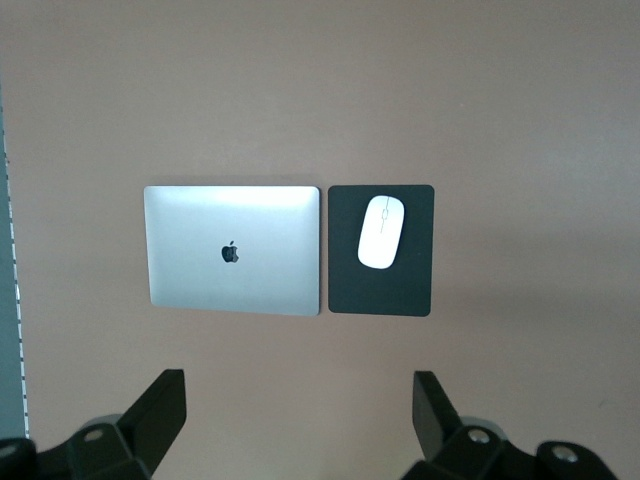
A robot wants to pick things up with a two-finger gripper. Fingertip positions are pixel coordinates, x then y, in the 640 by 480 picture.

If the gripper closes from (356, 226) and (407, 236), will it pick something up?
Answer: Yes

